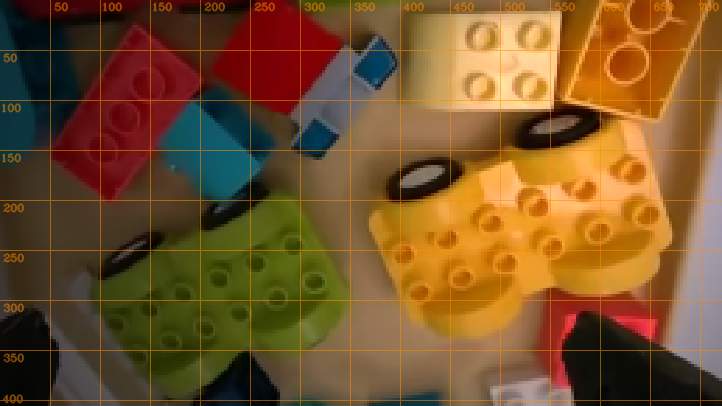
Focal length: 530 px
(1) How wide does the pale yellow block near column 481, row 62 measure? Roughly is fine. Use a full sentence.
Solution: The breadth of the pale yellow block near column 481, row 62 is about 0.03 metres.
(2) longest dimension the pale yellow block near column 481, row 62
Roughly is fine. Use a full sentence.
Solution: End to end, the pale yellow block near column 481, row 62 spans about 0.05 metres.
